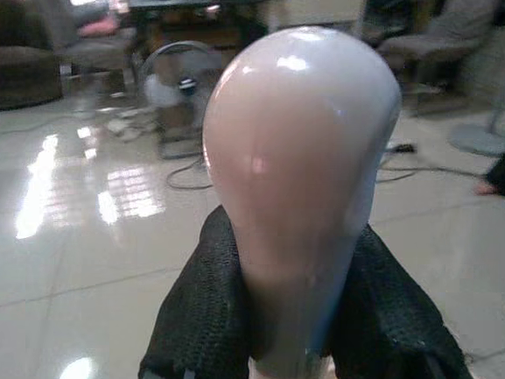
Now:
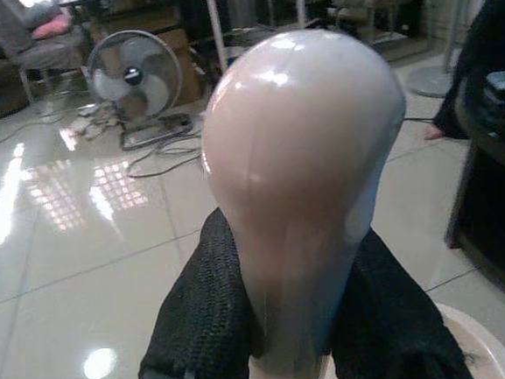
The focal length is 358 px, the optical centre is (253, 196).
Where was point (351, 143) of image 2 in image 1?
moved
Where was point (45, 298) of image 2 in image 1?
[81, 303]
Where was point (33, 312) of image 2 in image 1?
[67, 317]
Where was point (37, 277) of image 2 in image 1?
[70, 278]
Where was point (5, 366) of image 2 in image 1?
[36, 373]
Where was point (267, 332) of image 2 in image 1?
on the gripper
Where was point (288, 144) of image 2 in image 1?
moved
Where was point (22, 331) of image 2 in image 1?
[55, 336]
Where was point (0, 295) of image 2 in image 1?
[29, 292]
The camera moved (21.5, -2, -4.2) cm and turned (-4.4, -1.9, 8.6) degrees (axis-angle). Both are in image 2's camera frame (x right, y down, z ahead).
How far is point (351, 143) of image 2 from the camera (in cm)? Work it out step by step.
Same point in image 1: it moved, so can't triangulate
Estimated depth ≈ 6.7 cm
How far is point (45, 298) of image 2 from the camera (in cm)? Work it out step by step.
Same point in image 1: (81, 303)
Lens distortion: small
Corrected for the turn = (81, 303) rotated by (4.4, 1.9, -8.6) degrees = (114, 295)
Parallax in x = 114 - 45 = 69 px
Pixels from centre = 114 - 253 = -139 px
Depth = (focal length · move right - pixels from centre · move ahead) / parallax = (358 · 21.5 - (-139) · (-4.2)) / 69 = (7697 - 583.8) / 69 = 7113.2 / 69 = 103.1 cm
